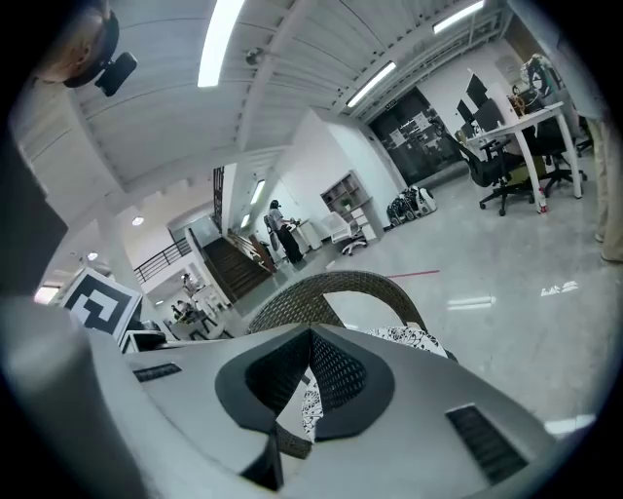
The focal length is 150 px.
[request] What's the camera depth reading for the cushion at (413, 338)? Give it in feet.
[reply] 1
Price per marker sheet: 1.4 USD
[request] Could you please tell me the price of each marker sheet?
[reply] 1.4 USD
[request] Guess how far the spot at pixel (241, 314) is from the lens. Give it in feet.
[reply] 8
[request] Compare the depth of the chair at (331, 287) and the spot at pixel (375, 153). Which is farther?
[reply] spot at pixel (375, 153)
[request] Depth of the spot at pixel (242, 196) from the viewer? Give it in feet.
[reply] 13
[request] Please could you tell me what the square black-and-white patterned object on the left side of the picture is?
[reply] It appears to be a printed fiducial marker, like those used for camera tracking.
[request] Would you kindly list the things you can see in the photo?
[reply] I can see a gripper, a woven chair, office chairs, a desk with monitors, a staircase, ceiling lights, a black-and-white marker and some people.
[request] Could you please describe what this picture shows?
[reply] It is a fisheye view from a gripper in a bright, open indoor workspace, with a woven chair just ahead and desks, office chairs, stairs and people farther off.
